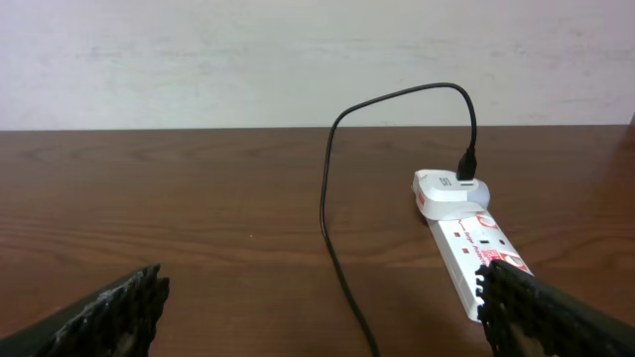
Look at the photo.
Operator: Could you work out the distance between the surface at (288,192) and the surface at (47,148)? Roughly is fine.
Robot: approximately 504 mm
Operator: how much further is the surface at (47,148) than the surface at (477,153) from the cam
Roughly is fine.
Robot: approximately 89 mm
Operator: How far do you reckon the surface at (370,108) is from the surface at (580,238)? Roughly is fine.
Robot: approximately 371 mm
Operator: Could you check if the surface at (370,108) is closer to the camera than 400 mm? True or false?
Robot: false
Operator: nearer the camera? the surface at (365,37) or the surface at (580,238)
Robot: the surface at (580,238)
